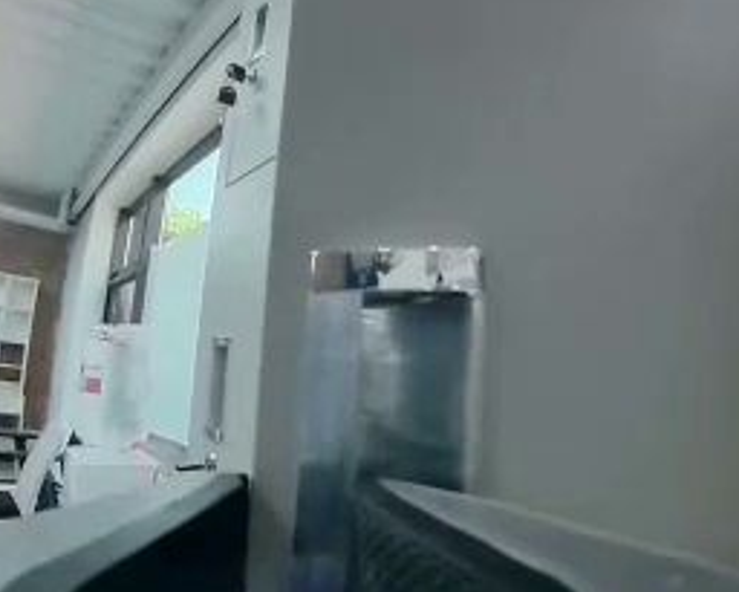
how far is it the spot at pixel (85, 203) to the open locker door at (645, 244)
183.8 in.
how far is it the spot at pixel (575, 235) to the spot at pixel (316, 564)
4.3 in.
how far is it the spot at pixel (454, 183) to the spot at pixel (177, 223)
120.9 in.
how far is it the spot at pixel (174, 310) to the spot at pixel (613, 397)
108.7 in.
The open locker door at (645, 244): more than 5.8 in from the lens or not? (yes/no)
No.
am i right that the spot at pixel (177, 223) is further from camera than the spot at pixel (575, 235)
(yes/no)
Yes.
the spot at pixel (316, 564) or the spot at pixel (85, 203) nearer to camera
The spot at pixel (316, 564).
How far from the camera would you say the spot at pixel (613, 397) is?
4.2 in.
